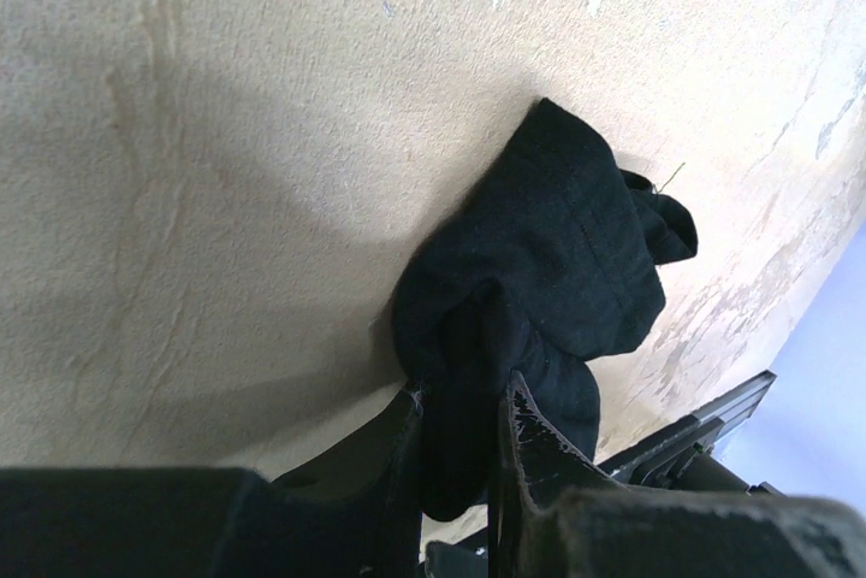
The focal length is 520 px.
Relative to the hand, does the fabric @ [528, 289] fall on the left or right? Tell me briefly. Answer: That's right.
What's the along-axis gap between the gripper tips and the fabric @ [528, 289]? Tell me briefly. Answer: Around 0.019m to go.
